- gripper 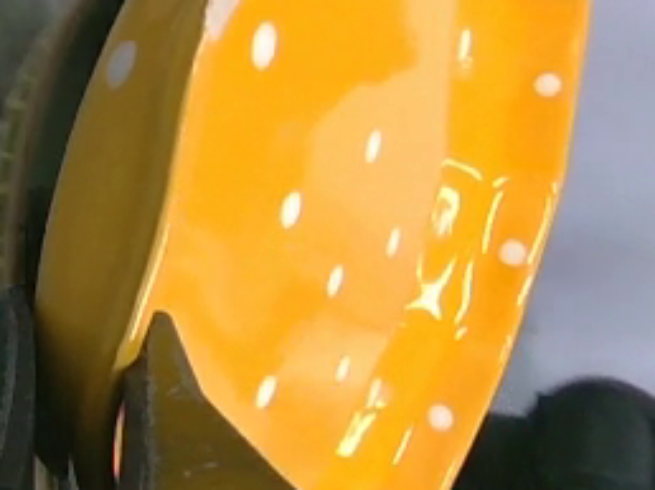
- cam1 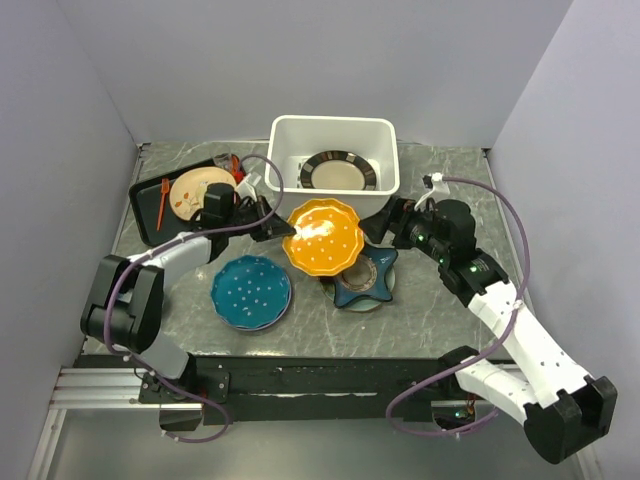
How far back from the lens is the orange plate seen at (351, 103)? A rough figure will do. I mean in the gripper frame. 199 mm
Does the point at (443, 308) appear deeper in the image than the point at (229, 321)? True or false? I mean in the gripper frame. true
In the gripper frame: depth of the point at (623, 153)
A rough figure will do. 796 mm
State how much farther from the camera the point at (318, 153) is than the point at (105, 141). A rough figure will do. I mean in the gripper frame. 70 mm
